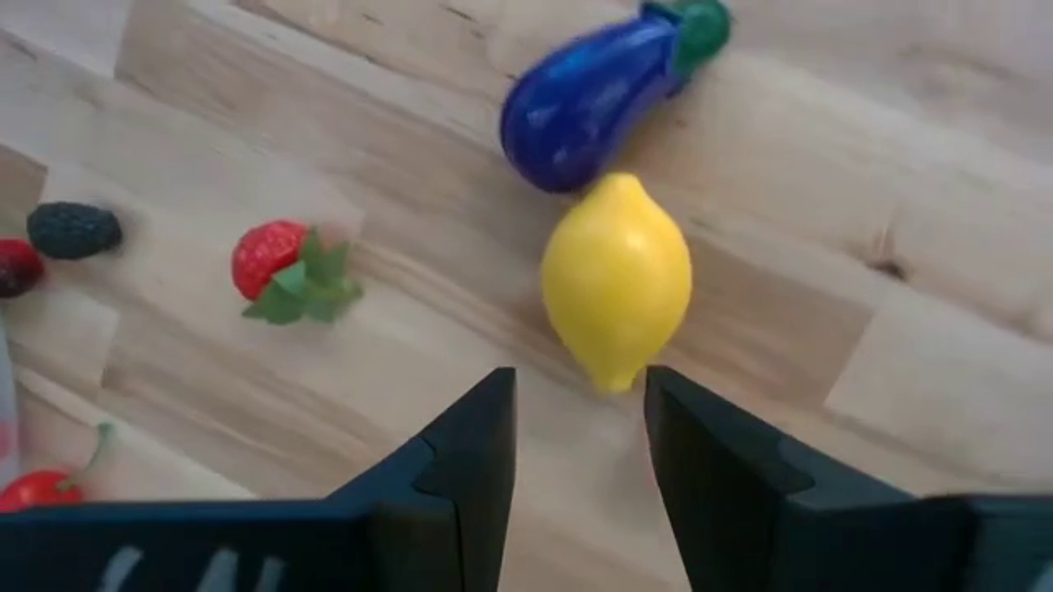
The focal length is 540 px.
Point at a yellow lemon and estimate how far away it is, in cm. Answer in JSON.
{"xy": [617, 305], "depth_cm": 14.7}
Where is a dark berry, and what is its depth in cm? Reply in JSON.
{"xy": [74, 227], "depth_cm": 20.0}
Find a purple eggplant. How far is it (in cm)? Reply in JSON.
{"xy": [593, 102], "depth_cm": 15.0}
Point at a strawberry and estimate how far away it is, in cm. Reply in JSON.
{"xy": [288, 263], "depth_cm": 17.6}
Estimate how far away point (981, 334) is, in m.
0.163
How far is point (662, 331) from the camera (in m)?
0.152
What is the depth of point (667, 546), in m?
0.189
